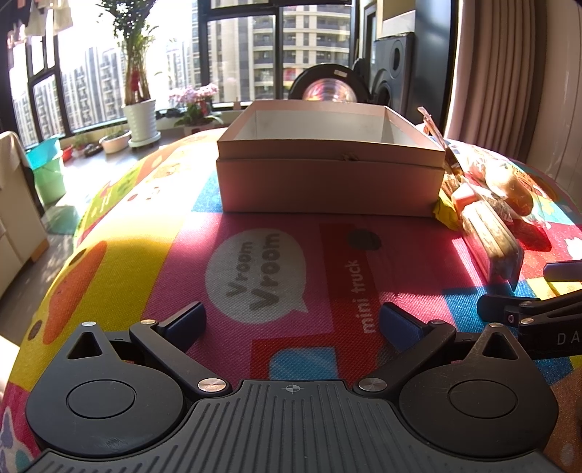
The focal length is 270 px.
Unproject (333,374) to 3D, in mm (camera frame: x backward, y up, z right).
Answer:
(-122, -67, 21)

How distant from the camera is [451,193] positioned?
0.802 ft

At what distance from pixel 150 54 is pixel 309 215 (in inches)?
103.87

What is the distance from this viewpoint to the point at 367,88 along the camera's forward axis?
1.358 meters

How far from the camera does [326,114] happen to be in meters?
0.346

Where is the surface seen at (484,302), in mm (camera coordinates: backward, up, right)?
(-135, -39, 121)

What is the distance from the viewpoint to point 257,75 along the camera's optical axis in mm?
2100

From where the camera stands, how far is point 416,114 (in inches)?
34.49

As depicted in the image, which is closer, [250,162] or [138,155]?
[250,162]

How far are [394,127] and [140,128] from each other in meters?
2.301

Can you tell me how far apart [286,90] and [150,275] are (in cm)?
243.5

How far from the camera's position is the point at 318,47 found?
192.2 cm

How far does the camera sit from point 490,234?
0.543ft

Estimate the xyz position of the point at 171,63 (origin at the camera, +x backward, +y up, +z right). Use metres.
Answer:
(-1.929, 1.627, -1.106)

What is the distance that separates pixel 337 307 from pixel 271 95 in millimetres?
2478

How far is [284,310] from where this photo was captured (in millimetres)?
155

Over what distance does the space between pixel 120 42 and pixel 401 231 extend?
2690mm

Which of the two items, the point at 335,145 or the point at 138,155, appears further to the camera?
the point at 138,155

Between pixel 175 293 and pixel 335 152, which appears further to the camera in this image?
pixel 335 152

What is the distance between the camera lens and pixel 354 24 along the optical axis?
5.546ft

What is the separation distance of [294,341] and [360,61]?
2163 millimetres

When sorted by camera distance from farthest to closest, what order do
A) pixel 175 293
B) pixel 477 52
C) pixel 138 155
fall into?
pixel 138 155 > pixel 477 52 > pixel 175 293

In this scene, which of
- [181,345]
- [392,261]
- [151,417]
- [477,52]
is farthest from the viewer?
[477,52]
